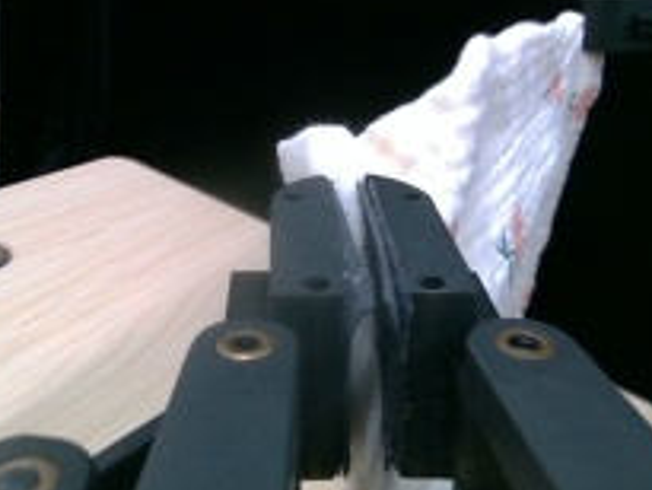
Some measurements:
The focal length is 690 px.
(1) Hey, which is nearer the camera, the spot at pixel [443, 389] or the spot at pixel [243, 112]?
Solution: the spot at pixel [443, 389]
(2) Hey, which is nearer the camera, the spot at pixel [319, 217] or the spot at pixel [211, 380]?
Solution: the spot at pixel [211, 380]
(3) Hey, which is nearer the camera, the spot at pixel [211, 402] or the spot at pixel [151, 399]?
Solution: the spot at pixel [211, 402]
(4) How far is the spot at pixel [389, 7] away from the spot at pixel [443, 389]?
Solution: 121.6 cm
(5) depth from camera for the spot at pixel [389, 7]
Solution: 121.1 cm
